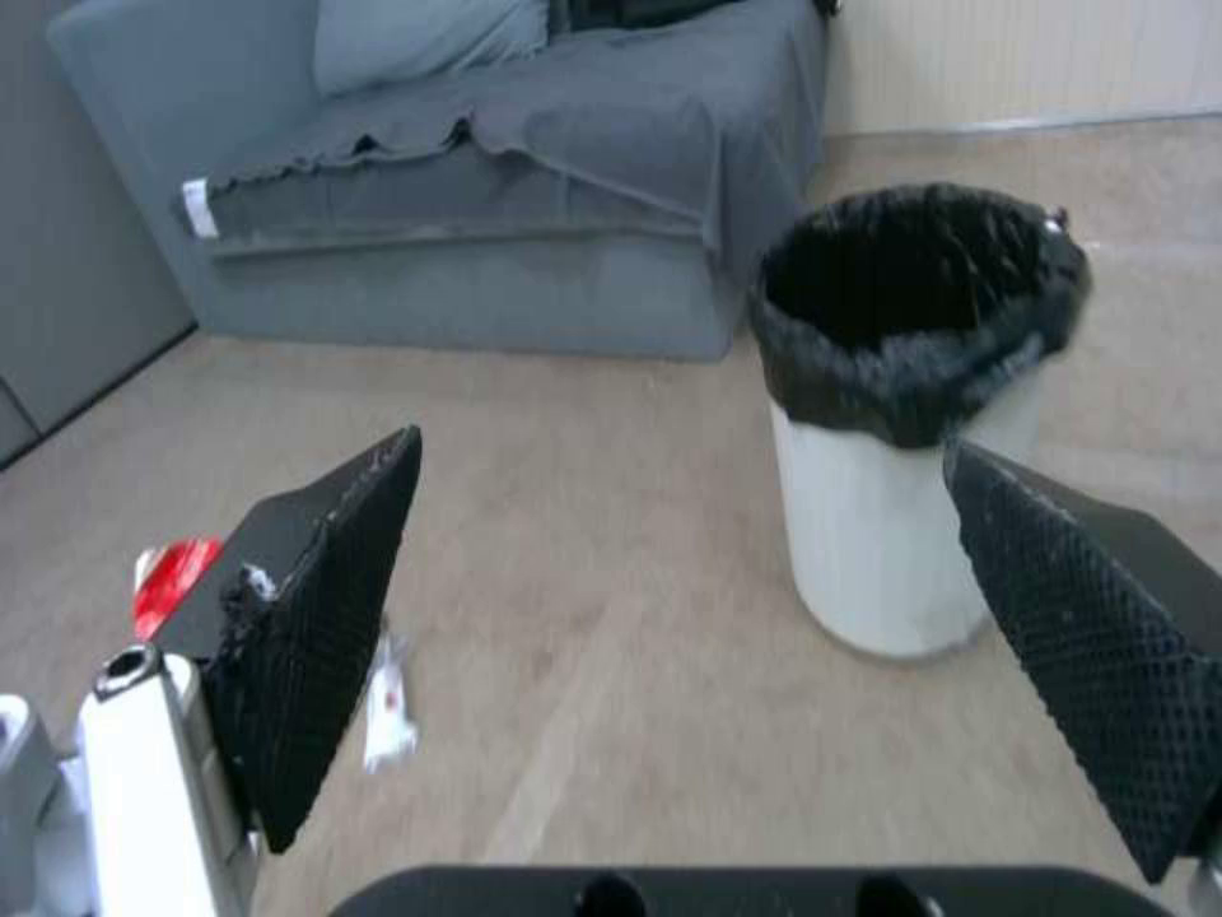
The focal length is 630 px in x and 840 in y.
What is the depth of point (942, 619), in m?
0.526
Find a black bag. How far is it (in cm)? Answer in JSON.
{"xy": [905, 301], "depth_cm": 60.7}
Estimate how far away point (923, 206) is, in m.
0.561
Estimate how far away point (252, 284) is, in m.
1.380
